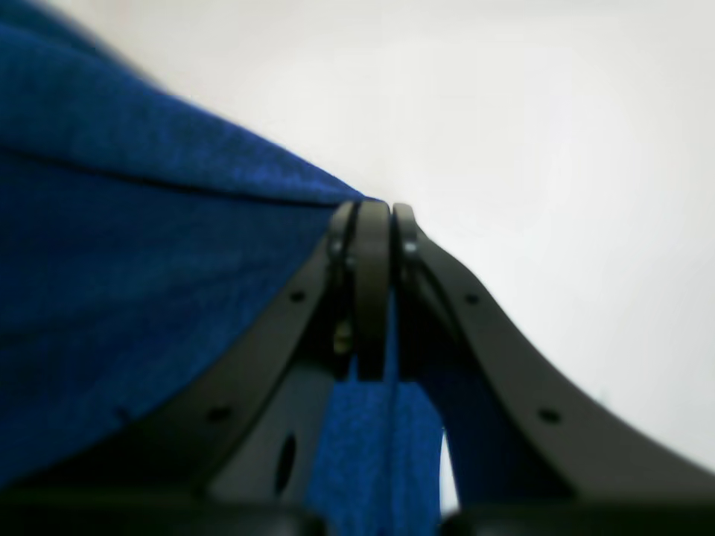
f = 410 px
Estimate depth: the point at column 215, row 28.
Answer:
13.4 centimeters
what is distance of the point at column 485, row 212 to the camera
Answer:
14.7 centimeters
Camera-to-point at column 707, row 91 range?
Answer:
14.2 centimeters
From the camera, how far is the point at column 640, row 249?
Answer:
15.2 centimeters
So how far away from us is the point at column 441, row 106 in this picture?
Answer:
14.0 centimeters
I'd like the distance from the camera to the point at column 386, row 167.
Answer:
14.3 centimeters
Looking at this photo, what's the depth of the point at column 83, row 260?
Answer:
13.8 centimeters
